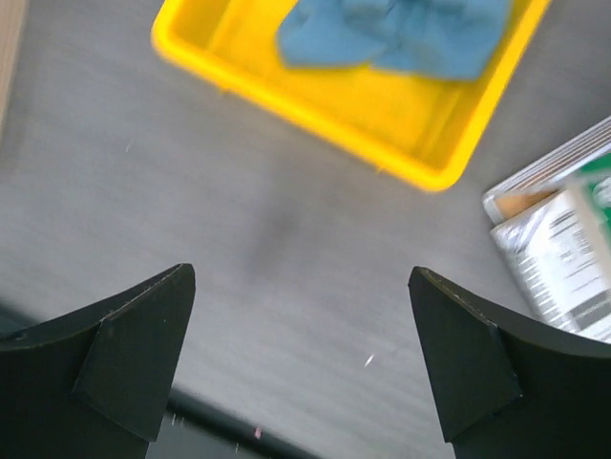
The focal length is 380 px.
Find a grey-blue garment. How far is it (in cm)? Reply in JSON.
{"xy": [440, 38], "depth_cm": 29.1}
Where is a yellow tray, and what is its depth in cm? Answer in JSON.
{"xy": [416, 126], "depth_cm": 32.5}
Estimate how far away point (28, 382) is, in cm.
6.2
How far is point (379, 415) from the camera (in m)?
0.330
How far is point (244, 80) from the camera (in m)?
0.268
